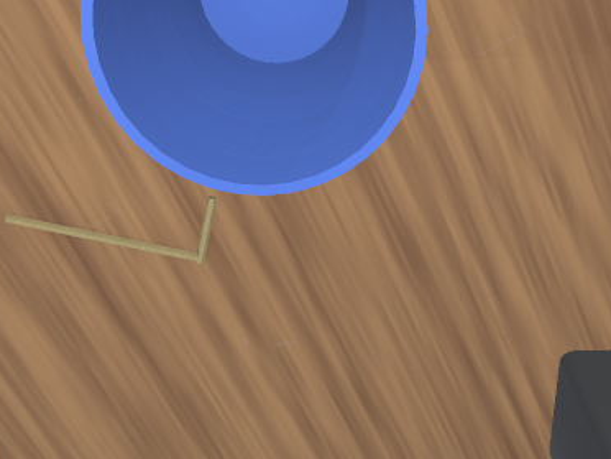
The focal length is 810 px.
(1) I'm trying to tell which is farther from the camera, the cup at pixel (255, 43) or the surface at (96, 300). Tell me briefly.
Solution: Probably the surface at (96, 300).
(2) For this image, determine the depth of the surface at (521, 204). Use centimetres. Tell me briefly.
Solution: Roughly 33.2 cm from the viewpoint.
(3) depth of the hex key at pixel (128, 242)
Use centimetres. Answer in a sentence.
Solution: It's about 33.7 cm away.
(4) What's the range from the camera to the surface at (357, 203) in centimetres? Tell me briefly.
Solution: About 33.3 cm from the camera.
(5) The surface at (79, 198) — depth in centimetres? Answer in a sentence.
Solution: It's 33.3 cm away.
